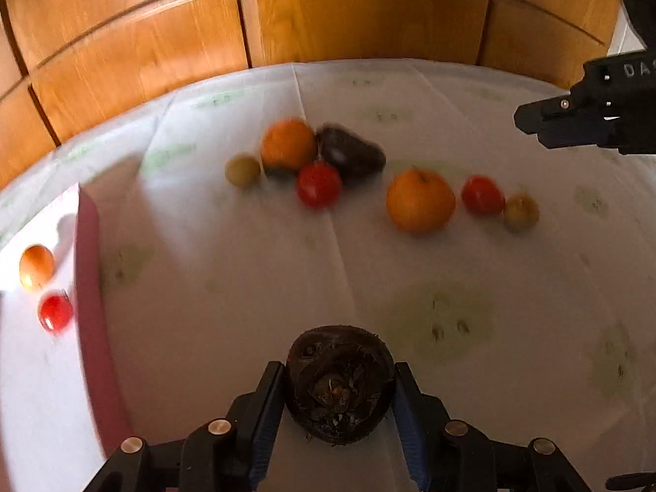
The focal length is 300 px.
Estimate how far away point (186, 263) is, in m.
0.162
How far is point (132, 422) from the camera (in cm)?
11.3
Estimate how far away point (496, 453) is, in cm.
6.4
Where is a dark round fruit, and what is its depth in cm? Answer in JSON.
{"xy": [340, 369], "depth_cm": 10.0}
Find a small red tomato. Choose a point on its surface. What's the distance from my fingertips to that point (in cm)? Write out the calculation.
Where the fingertips would meet: at (335, 368), depth: about 13.1 cm
Small red tomato: at (318, 180), depth: about 17.0 cm
Forward = object depth - fingertip depth = 17.0 - 13.1 = 3.9 cm
Right of the fingertips: about -1.0 cm
Down from the fingertips: about -9.9 cm
Total distance = sqrt(forward^2 + right^2 + down^2) = sqrt(3.9^2 + (-1.0)^2 + (-9.9)^2) = 10.7 cm
